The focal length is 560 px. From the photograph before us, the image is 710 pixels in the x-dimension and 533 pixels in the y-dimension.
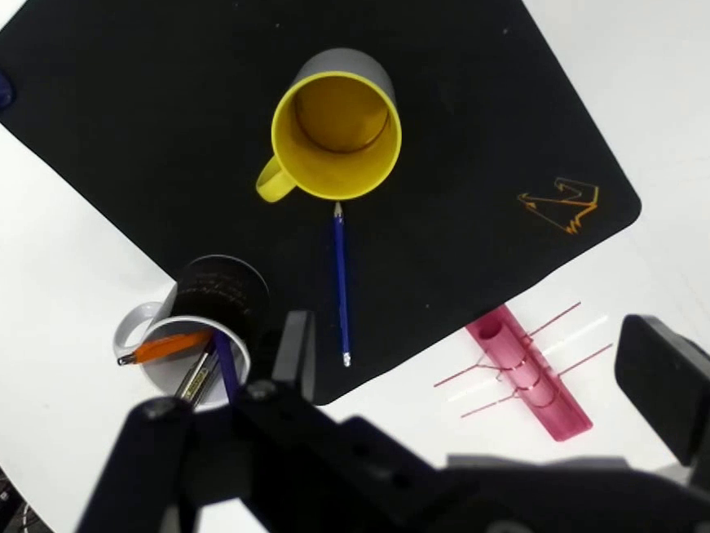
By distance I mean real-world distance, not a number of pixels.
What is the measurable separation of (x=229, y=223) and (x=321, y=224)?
0.08 metres

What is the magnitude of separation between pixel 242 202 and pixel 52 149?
0.521 ft

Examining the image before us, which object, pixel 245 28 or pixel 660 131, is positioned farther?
pixel 660 131

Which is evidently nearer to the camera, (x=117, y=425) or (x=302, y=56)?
(x=302, y=56)

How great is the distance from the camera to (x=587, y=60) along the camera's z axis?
0.41 metres

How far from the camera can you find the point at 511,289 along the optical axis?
51.0 centimetres

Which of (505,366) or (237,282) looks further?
(505,366)

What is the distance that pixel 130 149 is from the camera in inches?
17.97

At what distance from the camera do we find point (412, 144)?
1.467 feet

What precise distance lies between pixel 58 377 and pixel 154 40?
1.204ft

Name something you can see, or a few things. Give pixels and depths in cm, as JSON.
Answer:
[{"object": "dark mug", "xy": [220, 294], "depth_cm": 45.0}, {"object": "black mat", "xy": [460, 216], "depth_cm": 47.6}, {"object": "pencil", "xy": [341, 285], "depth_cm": 50.3}]

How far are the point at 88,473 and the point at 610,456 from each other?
59.4 centimetres

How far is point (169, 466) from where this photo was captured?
92mm

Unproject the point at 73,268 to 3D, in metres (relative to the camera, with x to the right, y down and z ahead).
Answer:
(-0.260, 0.002, 0.516)

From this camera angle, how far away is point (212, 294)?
0.45m

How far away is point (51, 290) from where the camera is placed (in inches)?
20.81

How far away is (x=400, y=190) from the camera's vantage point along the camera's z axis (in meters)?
0.47

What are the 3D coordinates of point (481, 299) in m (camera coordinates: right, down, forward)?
(0.117, 0.031, 0.515)
